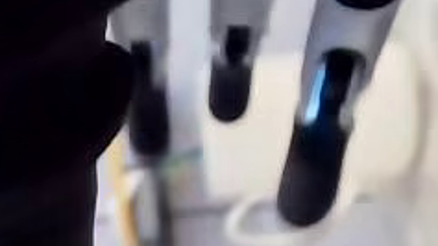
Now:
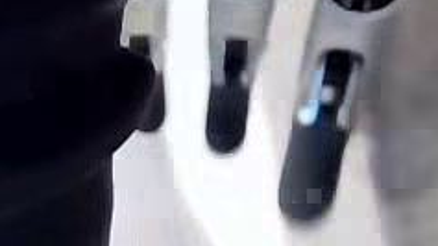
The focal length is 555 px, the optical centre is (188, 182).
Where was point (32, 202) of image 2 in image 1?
on the gripper
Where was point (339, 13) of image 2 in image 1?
on the gripper
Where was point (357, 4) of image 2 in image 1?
on the gripper
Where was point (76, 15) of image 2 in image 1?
on the gripper
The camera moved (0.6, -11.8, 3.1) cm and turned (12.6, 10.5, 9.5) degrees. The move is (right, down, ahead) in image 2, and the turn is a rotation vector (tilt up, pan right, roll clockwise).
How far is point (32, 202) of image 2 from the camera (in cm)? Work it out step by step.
In image 1: it moves with the camera, so can't triangulate
Estimated depth ≈ 6.7 cm
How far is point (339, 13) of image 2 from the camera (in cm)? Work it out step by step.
In image 1: it moves with the camera, so can't triangulate
Estimated depth ≈ 11.4 cm
